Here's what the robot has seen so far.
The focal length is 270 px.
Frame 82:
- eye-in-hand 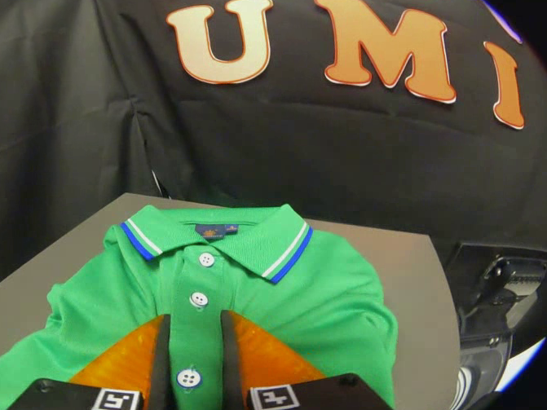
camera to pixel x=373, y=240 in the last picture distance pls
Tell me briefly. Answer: Maybe 28.4 centimetres.
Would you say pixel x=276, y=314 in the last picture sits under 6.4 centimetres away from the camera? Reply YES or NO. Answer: NO
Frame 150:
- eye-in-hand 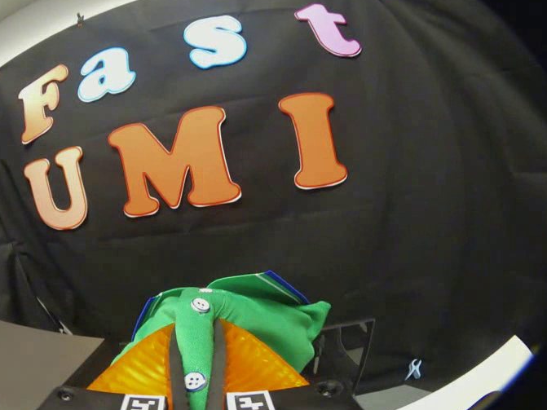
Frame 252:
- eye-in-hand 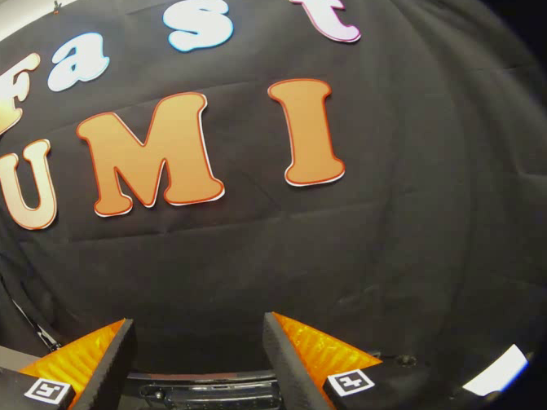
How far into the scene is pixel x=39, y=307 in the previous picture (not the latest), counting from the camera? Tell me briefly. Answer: Close to 82.1 centimetres.
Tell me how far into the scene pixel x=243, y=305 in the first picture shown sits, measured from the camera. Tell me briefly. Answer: Roughly 15.2 centimetres from the viewpoint.
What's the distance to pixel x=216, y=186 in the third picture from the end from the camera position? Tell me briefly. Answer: It's about 102.7 centimetres away.
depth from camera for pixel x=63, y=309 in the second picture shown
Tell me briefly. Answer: About 91.2 centimetres from the camera.
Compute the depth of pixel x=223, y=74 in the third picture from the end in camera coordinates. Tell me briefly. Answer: Its depth is about 75.7 centimetres.
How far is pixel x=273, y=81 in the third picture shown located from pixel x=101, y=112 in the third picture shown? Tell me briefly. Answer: Roughly 51.1 centimetres in a straight line.
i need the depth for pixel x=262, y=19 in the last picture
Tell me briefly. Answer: Roughly 64.1 centimetres.
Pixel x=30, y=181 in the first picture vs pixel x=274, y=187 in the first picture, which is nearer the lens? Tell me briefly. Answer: Pretty sure it's pixel x=30, y=181 in the first picture.
